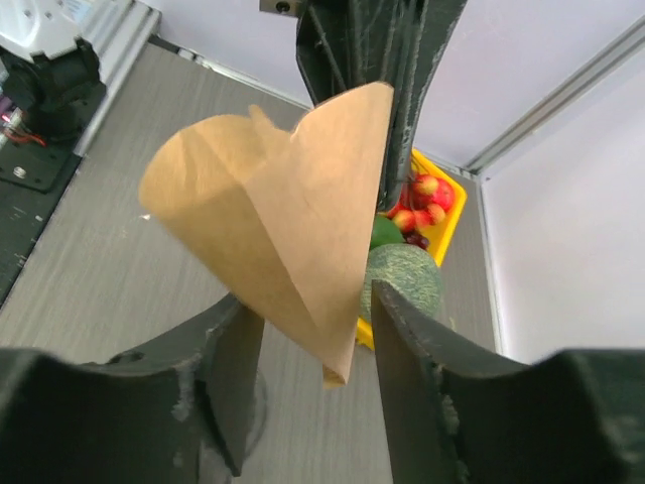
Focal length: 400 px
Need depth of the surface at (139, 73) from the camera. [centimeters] It's about 62.3 cm away.
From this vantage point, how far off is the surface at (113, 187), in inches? Roughly 20.6 in from the viewpoint.
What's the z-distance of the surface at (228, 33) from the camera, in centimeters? It's roughly 70.6 cm from the lens.
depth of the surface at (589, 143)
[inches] Close to 26.4 in.
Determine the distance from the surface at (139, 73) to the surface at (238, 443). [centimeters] roughly 66.6 cm
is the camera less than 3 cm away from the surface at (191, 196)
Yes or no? No
